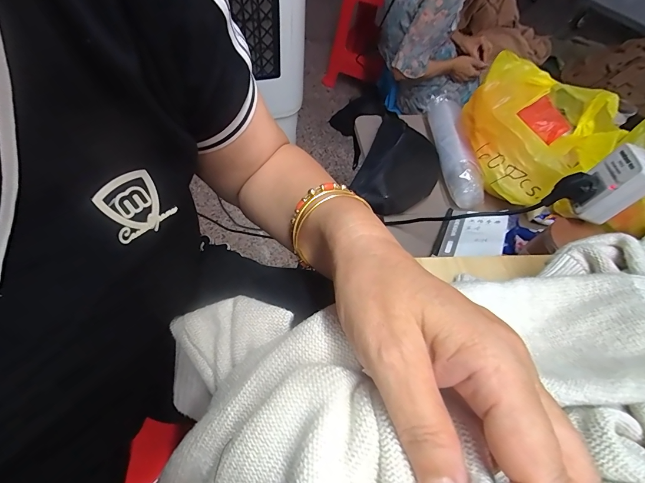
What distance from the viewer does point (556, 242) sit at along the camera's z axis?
448 millimetres

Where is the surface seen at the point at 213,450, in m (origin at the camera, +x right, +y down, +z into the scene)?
(-0.059, 0.113, 0.174)

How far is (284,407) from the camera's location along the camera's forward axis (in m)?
0.150

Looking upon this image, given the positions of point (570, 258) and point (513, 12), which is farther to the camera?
point (513, 12)

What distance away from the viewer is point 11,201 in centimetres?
14.5

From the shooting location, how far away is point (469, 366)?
121 mm

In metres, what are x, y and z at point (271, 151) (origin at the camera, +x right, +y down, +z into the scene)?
(-0.048, -0.083, 0.310)

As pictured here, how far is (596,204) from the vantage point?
430 millimetres

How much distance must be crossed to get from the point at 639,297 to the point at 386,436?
8.68 inches

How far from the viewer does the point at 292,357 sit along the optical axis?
172mm

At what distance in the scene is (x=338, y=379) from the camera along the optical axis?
15.2cm

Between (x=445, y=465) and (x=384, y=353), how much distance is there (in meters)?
0.042

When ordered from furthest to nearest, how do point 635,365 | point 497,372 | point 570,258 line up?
1. point 570,258
2. point 635,365
3. point 497,372

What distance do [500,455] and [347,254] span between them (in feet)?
0.317

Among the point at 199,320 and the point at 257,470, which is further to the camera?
the point at 199,320

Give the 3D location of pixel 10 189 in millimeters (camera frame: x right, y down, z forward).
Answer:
(-138, -23, 142)

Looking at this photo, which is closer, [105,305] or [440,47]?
[105,305]

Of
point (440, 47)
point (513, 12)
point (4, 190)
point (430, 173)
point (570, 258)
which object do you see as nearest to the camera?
point (4, 190)

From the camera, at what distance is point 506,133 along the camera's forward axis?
0.579 metres

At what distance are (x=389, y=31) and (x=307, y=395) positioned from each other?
1.255 meters

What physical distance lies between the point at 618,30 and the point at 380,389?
2875mm

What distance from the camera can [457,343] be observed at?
12.3 cm

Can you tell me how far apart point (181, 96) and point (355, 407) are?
0.194 meters
